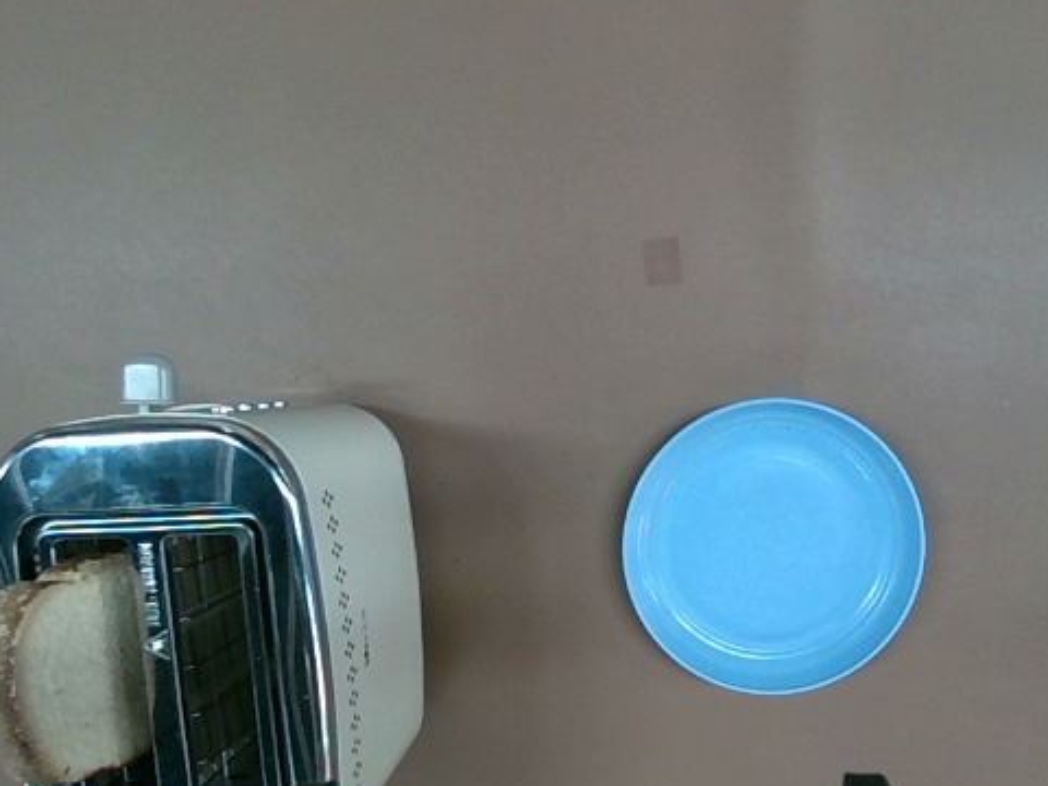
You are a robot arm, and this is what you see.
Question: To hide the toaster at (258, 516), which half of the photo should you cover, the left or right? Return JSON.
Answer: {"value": "left"}

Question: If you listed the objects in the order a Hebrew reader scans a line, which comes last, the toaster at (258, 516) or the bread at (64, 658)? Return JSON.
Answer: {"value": "the bread"}

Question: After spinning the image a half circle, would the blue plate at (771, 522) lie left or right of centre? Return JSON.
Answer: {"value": "left"}

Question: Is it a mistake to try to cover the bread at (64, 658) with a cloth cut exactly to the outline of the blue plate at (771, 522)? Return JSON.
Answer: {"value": "no"}

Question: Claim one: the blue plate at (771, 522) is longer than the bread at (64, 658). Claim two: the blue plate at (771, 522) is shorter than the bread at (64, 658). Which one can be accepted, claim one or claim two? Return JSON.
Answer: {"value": "claim one"}

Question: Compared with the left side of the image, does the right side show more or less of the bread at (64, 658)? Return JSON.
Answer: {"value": "less"}

